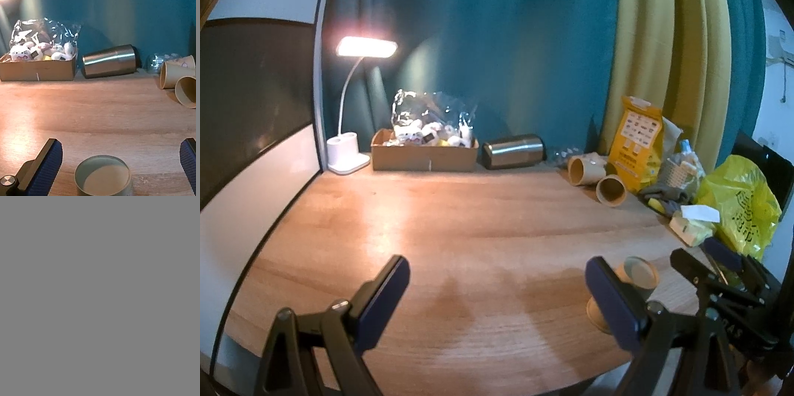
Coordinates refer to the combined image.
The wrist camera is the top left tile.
### To grasp the steel tumbler at (111, 66), what opening width is needed in cm?
8.1

### Let me check the distance from the cardboard box at (38, 68) to the wooden table at (124, 112). (in cm)
30.3

### What's the camera's distance to the wooden table at (124, 112) in cm?
42.0

### what is distance of the steel tumbler at (111, 66) to the camera
(in cm)
57.3

